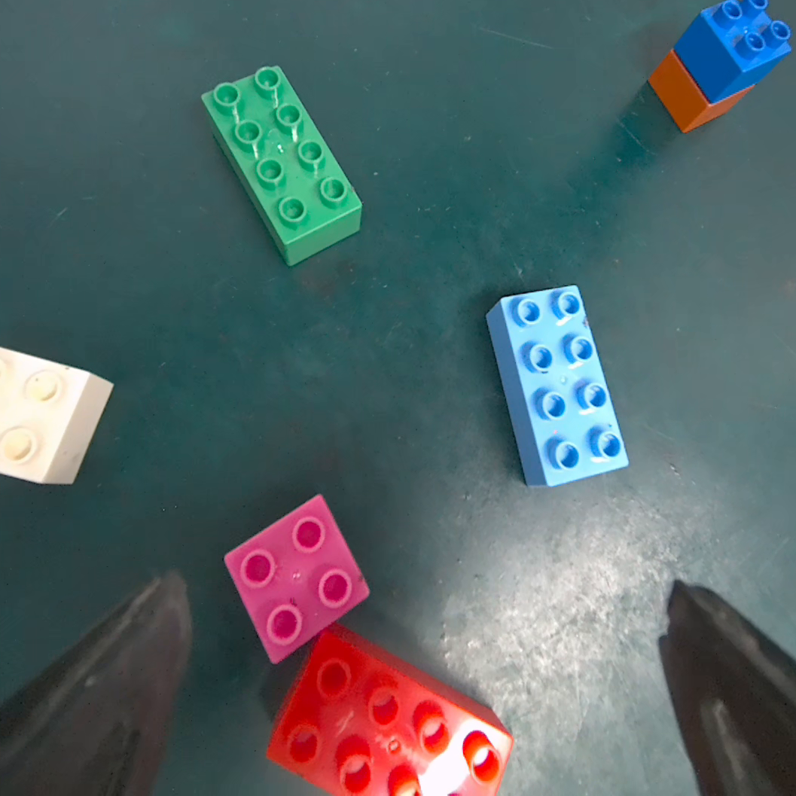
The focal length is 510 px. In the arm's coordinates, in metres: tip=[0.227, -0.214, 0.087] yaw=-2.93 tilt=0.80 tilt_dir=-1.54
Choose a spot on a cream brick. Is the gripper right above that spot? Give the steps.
Cream brick: pixel (21, 412)
Going straight down, the gripper lands at: (388, 571)
Offset right in the picture ≈ -0.108 m
Offset up in the picture ≈ 0.044 m
Picture right, in the arm's axes = (cos(yaw), sin(yaw)) = (cos(-2.93), sin(-2.93)) = (-0.978, -0.210)
Picture up, in the arm's axes = (-sin(yaw), cos(yaw)) = (0.210, -0.978)
Move = offset right · picture right + offset up · picture up = -0.108 · (-0.978, -0.210) + 0.044 · (0.210, -0.978) = (0.115, -0.020) m
Goal = tip + move = (0.227, -0.214) + (0.115, -0.020) = (0.342, -0.234) m
Distance to move = √(0.115² + (-0.020)²) = 0.117 m
Lined up (within 0.02 m)? 0.117 ≥ 0.02, so no
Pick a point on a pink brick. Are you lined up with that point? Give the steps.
Pink brick: pixel (297, 577)
Going straight down, the gripper lands at: (388, 571)
Offset right in the picture ≈ -0.028 m
Offset up in the picture ≈ 0.001 m
Picture right, in the arm's axes = (cos(yaw), sin(yaw)) = (cos(-2.93), sin(-2.93)) = (-0.978, -0.210)
Picture up, in the arm's axes = (-sin(yaw), cos(yaw)) = (0.210, -0.978)
Move = offset right · picture right + offset up · picture up = -0.028 · (-0.978, -0.210) + 0.001 · (0.210, -0.978) = (0.028, 0.005) m
Goal = tip + move = (0.227, -0.214) + (0.028, 0.005) = (0.255, -0.209) m
Distance to move = √(0.028² + 0.005²) = 0.028 m
Lined up (within 0.02 m)? 0.028 ≥ 0.02, so no
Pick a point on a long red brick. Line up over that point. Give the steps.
Long red brick: pixel (385, 721)
Going straight down, the gripper lands at: (388, 571)
Offset right in the picture ≈ -0.002 m
Offset up in the picture ≈ -0.033 m
Picture right, in the arm's axes = (cos(yaw), sin(yaw)) = (cos(-2.93), sin(-2.93)) = (-0.978, -0.210)
Picture up, in the arm's axes = (-sin(yaw), cos(yaw)) = (0.210, -0.978)
Move = offset right · picture right + offset up · picture up = -0.002 · (-0.978, -0.210) + (-0.033) · (0.210, -0.978) = (-0.005, 0.033) m
Goal = tip + move = (0.227, -0.214) + (-0.005, 0.033) = (0.222, -0.181) m
Distance to move = √((-0.005)² + 0.033²) = 0.033 m
Lined up before moving (within 0.02 m)? 0.033 ≥ 0.02, so no
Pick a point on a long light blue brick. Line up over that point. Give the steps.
Long light blue brick: pixel (556, 384)
Going straight down, the gripper lands at: (388, 571)
Offset right in the picture ≈ 0.055 m
Offset up in the picture ≈ 0.057 m
Picture right, in the arm's axes = (cos(yaw), sin(yaw)) = (cos(-2.93), sin(-2.93)) = (-0.978, -0.210)
Picture up, in the arm's axes = (-sin(yaw), cos(yaw)) = (0.210, -0.978)
Move = offset right · picture right + offset up · picture up = 0.055 · (-0.978, -0.210) + 0.057 · (0.210, -0.978) = (-0.042, -0.067) m
Goal = tip + move = (0.227, -0.214) + (-0.042, -0.067) = (0.185, -0.281) m
Distance to move = √((-0.042)² + (-0.067)²) = 0.079 m
Lined up before moving (within 0.02 m)? 0.079 ≥ 0.02, so no
